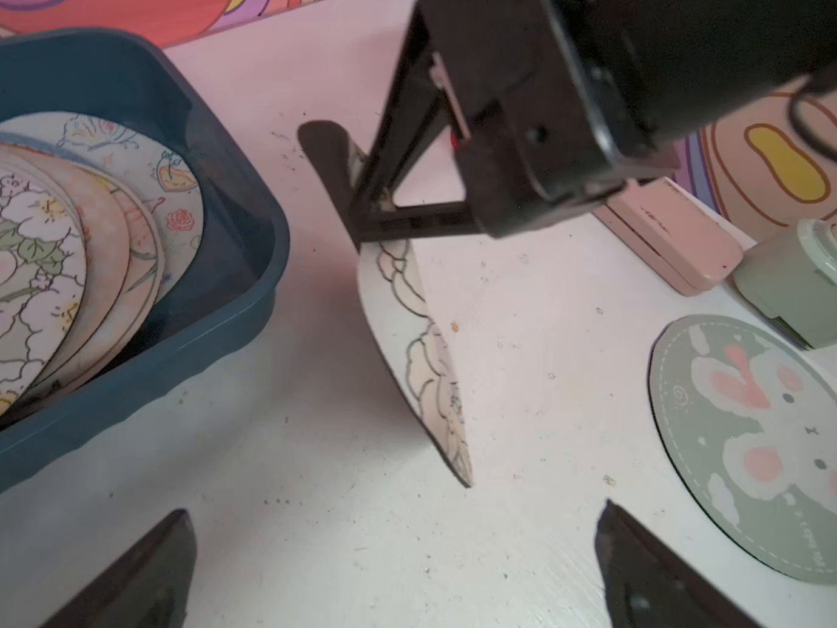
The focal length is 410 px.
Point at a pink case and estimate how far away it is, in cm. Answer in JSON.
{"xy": [665, 228], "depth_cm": 34.6}
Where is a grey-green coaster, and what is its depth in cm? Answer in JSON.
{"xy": [766, 446], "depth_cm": 29.1}
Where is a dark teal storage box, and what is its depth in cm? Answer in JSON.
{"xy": [95, 71], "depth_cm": 29.8}
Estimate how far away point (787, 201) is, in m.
0.42
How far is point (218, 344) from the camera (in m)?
0.22
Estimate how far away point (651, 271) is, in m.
0.36
